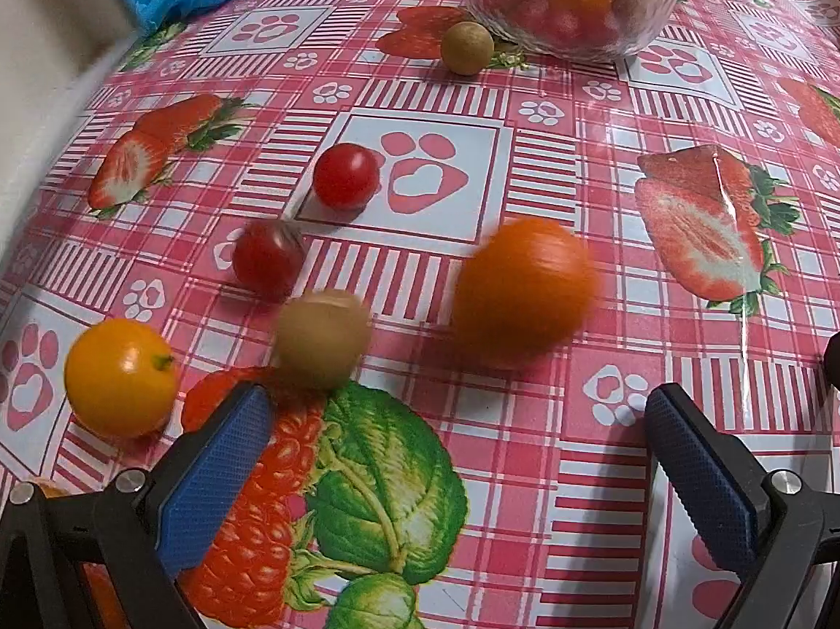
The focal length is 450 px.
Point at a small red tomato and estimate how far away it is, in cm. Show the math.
Position in the image: (346, 175)
Endpoints: (312, 177), (379, 177)
Size in the image = 379 - 312 = 67 px
Real size ≈ 2.2 cm
Distance from the camera = focal length × real size / size in the image = 450 × 2.2 / 67 = 14.8 cm
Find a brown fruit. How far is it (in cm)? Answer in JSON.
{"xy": [468, 46], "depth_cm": 18.9}
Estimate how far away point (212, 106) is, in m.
0.20
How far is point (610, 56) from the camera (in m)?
0.21
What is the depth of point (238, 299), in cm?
13.1
